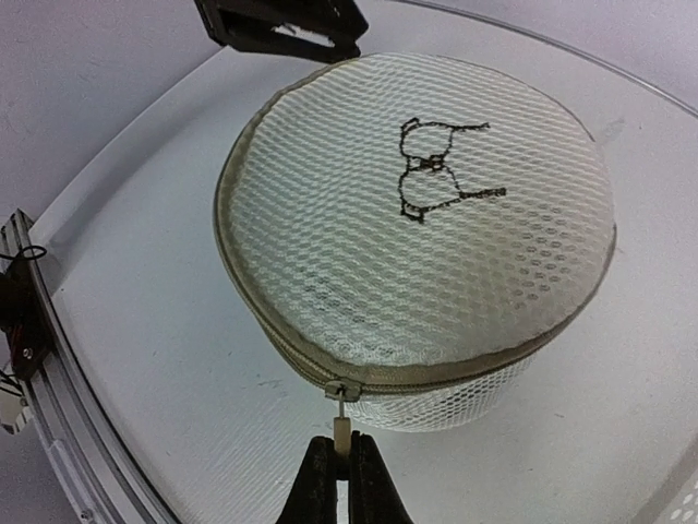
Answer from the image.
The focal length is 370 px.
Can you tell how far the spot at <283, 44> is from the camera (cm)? around 19.2 centimetres
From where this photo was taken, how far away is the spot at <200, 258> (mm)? around 351 millimetres
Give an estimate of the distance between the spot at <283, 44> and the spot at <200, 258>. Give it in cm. around 22.7 centimetres
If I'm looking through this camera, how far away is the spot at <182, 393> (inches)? around 11.3 inches
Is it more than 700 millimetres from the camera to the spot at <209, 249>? no
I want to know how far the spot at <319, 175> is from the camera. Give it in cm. around 12.9 centimetres
